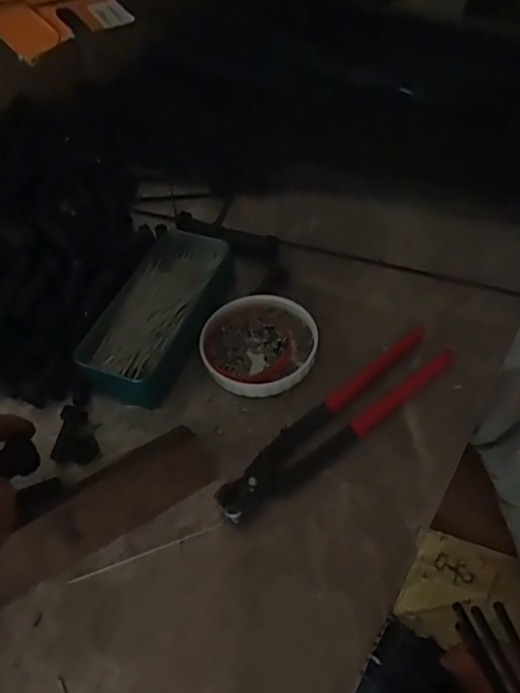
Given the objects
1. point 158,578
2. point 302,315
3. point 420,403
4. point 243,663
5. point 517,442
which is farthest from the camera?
point 517,442

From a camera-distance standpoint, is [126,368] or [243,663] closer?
[243,663]

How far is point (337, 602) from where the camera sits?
0.31 m

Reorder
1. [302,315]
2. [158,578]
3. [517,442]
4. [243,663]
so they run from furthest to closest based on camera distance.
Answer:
[517,442]
[302,315]
[158,578]
[243,663]

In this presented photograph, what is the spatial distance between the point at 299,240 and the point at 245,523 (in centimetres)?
27.4

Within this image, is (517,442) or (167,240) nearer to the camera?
(167,240)

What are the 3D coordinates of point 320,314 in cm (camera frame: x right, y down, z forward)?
(4.9, -2.6, 44.4)

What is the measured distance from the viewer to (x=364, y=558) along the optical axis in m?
0.32

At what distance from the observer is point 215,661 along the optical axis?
296 millimetres

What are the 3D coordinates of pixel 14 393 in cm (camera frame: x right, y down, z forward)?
(-18.5, 3.5, 41.1)

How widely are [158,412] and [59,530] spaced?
105 millimetres

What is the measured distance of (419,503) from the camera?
1.110ft

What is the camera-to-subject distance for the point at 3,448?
1.109 feet

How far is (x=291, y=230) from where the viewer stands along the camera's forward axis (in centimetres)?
51.8

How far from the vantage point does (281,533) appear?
0.34m

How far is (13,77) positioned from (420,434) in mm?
620

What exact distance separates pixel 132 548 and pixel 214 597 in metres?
0.06

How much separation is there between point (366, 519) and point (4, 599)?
0.725 feet

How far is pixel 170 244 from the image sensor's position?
46.4 cm

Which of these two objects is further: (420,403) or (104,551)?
(420,403)

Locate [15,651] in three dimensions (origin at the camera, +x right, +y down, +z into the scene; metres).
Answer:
(-0.138, 0.172, 0.308)

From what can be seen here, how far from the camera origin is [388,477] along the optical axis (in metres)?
0.35

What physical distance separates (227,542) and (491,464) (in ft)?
2.89
